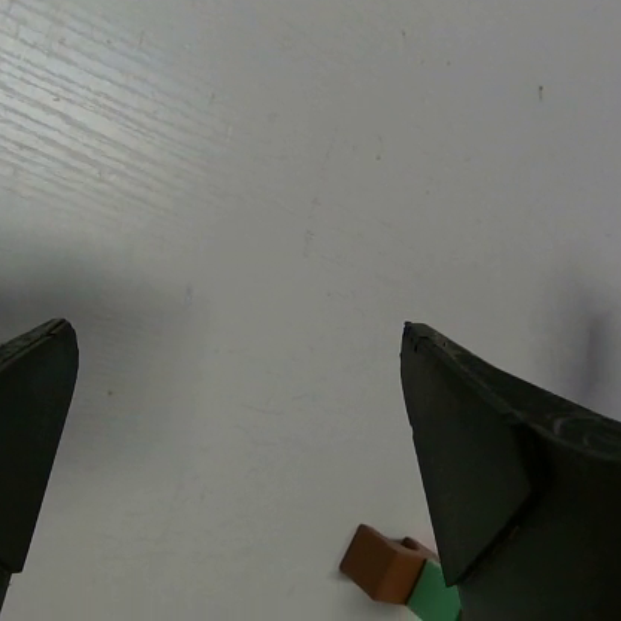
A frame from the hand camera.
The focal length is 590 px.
> gripper aperture needed for the brown block located at (381, 565)?
A) 2.5 centimeters
B) 4.3 centimeters
B
